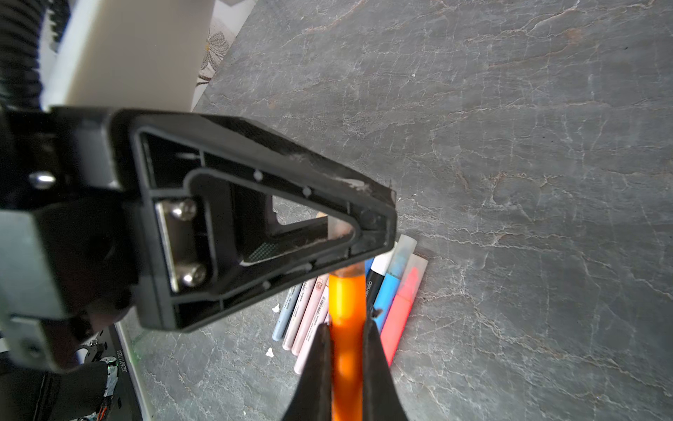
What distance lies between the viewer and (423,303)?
202 millimetres

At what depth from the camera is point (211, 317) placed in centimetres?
8.1

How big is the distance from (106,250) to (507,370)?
22.5 centimetres

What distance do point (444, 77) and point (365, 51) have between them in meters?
0.131

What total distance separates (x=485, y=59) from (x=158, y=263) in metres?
0.314

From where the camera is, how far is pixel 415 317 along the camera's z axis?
201 mm

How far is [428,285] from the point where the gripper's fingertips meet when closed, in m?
0.133

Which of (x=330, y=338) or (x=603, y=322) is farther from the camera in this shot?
(x=603, y=322)

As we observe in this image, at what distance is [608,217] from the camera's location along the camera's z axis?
0.164 meters

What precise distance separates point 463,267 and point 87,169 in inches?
8.72

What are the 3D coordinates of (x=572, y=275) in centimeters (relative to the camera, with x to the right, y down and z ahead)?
(15.9, 4.6, 16.4)

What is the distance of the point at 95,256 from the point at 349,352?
0.266 feet

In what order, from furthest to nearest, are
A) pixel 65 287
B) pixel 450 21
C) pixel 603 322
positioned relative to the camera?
pixel 450 21, pixel 603 322, pixel 65 287

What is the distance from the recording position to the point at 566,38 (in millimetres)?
216

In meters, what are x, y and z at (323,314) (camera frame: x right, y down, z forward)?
(-0.018, 0.100, 0.234)

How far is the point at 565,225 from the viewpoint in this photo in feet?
0.572

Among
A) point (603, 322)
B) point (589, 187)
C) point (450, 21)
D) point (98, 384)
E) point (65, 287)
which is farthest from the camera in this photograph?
point (98, 384)

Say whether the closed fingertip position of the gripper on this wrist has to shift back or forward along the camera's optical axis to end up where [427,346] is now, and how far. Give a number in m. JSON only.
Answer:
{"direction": "forward", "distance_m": 0.095}

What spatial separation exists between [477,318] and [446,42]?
0.276 metres

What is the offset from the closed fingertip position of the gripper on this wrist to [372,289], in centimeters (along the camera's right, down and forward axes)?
(2.6, 2.0, 11.6)

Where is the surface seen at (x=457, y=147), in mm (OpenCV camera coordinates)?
(113, -52, 232)

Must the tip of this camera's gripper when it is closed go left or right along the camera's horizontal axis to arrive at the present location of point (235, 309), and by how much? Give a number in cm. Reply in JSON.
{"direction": "left", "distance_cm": 3.8}

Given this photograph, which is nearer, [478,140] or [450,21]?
[478,140]

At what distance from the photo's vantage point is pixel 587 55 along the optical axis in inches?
8.01

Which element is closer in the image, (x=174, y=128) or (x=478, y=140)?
(x=174, y=128)

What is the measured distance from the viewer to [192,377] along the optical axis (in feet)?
0.990

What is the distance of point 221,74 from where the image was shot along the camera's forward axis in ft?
1.819
